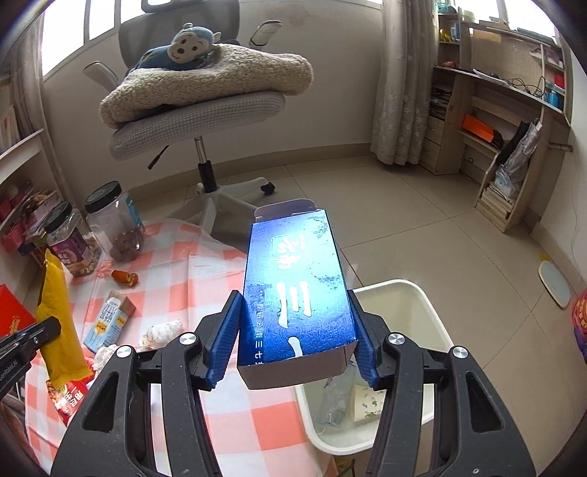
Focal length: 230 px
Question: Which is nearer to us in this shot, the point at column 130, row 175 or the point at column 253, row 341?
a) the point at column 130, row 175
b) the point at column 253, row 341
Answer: b)

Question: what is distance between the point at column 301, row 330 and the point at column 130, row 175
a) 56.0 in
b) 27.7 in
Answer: a)

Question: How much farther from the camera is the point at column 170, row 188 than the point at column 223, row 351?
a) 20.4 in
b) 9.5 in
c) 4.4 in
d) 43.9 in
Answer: d)

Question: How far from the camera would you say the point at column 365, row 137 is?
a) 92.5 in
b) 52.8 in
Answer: b)

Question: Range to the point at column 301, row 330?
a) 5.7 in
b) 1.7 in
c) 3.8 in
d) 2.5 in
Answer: c)

